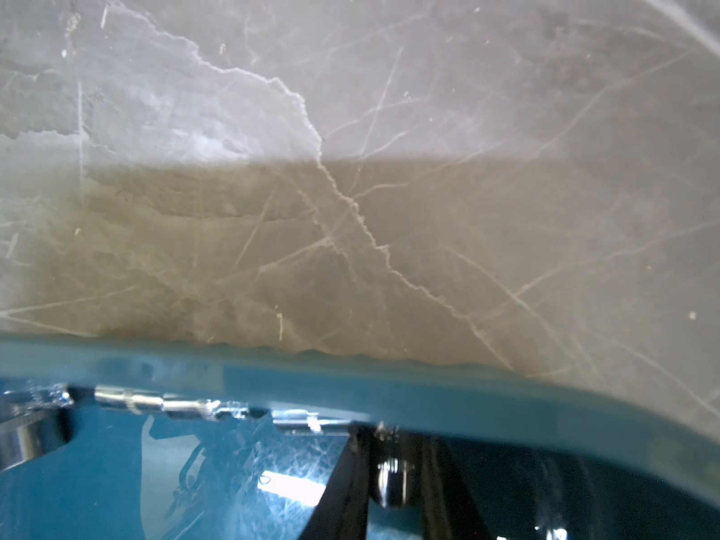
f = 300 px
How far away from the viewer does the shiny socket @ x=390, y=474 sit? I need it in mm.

Around 79 millimeters

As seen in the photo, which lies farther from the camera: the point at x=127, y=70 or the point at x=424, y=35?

The point at x=127, y=70

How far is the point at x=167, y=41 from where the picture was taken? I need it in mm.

Around 132 millimeters

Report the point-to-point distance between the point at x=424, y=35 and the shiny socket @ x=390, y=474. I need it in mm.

Around 131 millimeters

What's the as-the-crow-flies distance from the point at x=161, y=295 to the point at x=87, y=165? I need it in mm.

Around 63 millimeters

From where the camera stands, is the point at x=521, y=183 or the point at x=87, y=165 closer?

The point at x=521, y=183

